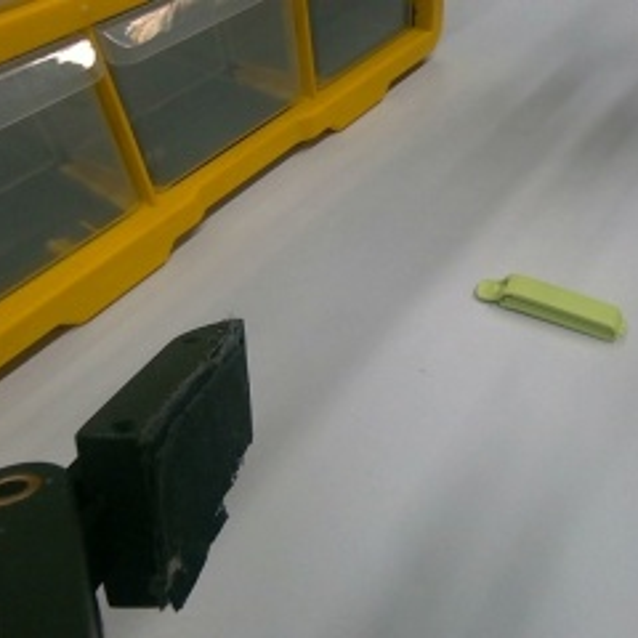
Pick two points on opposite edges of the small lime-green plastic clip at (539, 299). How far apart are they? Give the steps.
Real size ~ 6.6 cm
Edges: (485, 281), (626, 328)
Apparent size = sqrt((626 - 485)**2 + (328 - 281)**2) = 149 px
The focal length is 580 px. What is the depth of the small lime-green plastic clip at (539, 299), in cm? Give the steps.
Depth = focal length * real size / apparent size = 580 * 6.6 / 149 = 25.7 cm
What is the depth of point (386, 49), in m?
0.39
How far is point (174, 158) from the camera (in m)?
0.28
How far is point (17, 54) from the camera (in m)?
0.20
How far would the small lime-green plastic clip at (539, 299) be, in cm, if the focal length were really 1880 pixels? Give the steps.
Depth = focal length * real size / apparent size = 1880 * 6.6 / 149 = 83.3 cm
